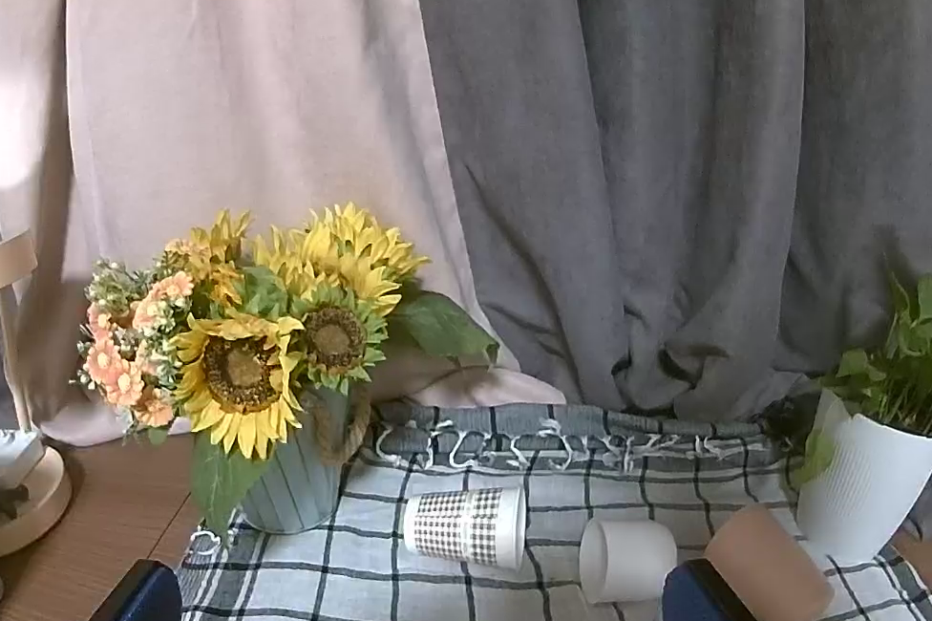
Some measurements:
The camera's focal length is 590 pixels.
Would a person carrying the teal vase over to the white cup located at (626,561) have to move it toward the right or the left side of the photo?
Right.
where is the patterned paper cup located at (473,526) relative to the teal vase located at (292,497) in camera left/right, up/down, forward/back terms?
Right: 15.9 cm, down: 1.7 cm and back: 3.7 cm.
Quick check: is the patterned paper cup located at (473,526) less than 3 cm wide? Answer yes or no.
No.
